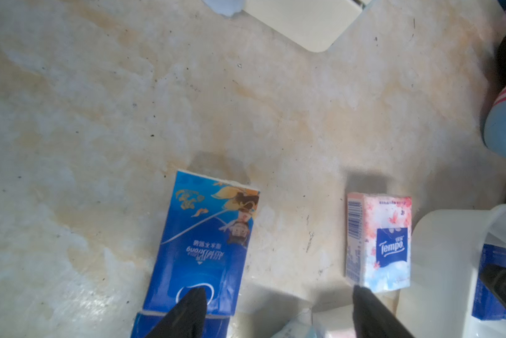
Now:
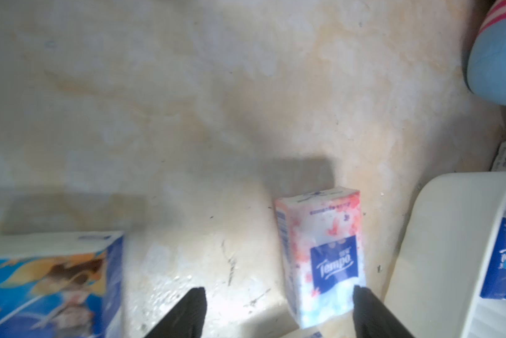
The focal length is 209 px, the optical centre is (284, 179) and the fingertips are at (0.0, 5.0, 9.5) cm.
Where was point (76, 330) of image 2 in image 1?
[239, 239]
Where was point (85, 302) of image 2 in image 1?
[247, 222]
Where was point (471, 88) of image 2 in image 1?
[486, 143]
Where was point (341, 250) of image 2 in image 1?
[397, 237]
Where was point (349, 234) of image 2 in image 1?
[403, 226]
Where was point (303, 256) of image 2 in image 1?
[372, 233]
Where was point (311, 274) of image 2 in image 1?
[375, 249]
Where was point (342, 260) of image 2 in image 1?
[397, 245]
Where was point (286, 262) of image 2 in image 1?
[353, 240]
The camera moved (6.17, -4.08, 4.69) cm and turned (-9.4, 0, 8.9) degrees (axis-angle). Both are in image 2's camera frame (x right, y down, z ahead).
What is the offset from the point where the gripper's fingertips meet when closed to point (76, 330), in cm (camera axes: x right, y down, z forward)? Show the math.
In image 1: (239, 239)
Lens distortion: small
Without the rotation = (239, 239) rotated by (9.4, 0, -8.9) degrees = (247, 209)
Shift in x = 247 - 76 = 171 px
Pixels from centre = 247 - 284 = -37 px
Depth = (focal length * move right - pixels from centre * move ahead) / shift = (209 * 6.17 - (-37) * 4.69) / 171 = (1289.53 - (-173.53)) / 171 = 1463.06 / 171 = 8.6 cm
Right of the camera ~ -8.6 cm
Down from the camera ~ 5.8 cm
Offset = (right, down, depth) - fingertips = (-8.6, 5.8, 8.6) - (0.0, 5.0, 9.5) = (-8.6, 0.8, -0.9) cm
Between the fingers? no
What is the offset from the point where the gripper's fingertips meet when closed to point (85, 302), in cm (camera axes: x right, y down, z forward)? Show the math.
In image 1: (247, 222)
Lens distortion: small
Without the rotation = (247, 222) rotated by (9.4, 0, -8.9) degrees = (252, 192)
Shift in x = 252 - 85 = 167 px
Pixels from centre = 252 - 284 = -32 px
Depth = (focal length * move right - pixels from centre * move ahead) / shift = (209 * 6.17 - (-32) * 4.69) / 167 = (1289.53 - (-150.08)) / 167 = 1439.61 / 167 = 8.6 cm
Right of the camera ~ -8.2 cm
Down from the camera ~ 4.8 cm
Offset = (right, down, depth) - fingertips = (-8.2, 4.8, 8.6) - (0.0, 5.0, 9.5) = (-8.2, -0.2, -0.9) cm
Between the fingers? no
